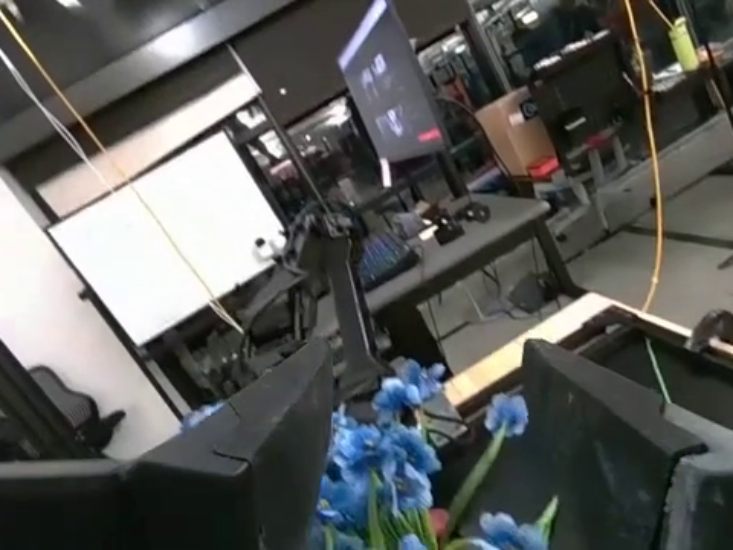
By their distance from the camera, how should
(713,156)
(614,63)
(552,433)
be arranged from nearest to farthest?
(552,433), (614,63), (713,156)

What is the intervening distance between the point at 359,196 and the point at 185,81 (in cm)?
129.1

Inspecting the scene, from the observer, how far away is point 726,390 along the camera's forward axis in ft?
1.728

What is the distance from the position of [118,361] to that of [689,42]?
12.438ft

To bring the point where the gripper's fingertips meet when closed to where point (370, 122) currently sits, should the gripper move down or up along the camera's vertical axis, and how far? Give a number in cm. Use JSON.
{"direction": "up", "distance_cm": 45.1}

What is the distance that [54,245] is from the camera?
10.019 ft

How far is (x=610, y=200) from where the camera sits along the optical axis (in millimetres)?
3334

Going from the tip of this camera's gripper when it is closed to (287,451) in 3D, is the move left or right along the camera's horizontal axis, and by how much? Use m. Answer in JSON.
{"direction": "left", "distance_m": 0.027}

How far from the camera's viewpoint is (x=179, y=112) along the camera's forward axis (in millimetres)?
3148

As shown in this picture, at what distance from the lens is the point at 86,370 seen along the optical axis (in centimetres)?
328.2

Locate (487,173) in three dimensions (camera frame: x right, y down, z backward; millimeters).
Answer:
(655, -545, -2640)

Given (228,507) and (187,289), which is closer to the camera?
(228,507)

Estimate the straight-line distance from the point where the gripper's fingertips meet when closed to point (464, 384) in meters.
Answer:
0.743

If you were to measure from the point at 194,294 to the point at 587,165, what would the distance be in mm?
2701

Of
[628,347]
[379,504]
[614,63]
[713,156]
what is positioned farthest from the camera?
[713,156]

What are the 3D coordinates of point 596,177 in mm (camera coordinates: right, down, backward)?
(1538, -648, -3239)

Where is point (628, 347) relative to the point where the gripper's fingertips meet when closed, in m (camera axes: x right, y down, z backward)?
(0.355, 0.084, -0.575)

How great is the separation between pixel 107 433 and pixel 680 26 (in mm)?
4104

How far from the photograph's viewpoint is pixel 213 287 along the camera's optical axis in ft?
10.547

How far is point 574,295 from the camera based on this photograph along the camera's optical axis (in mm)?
2736

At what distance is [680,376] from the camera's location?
0.580 meters

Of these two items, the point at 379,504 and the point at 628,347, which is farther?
the point at 628,347

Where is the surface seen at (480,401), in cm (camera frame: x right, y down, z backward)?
(17.4, 19.2, -74.7)

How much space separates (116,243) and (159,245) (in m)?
0.243

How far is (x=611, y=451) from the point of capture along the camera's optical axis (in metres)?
0.070

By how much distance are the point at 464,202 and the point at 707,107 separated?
3.313 m

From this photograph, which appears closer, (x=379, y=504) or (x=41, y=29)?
(x=379, y=504)
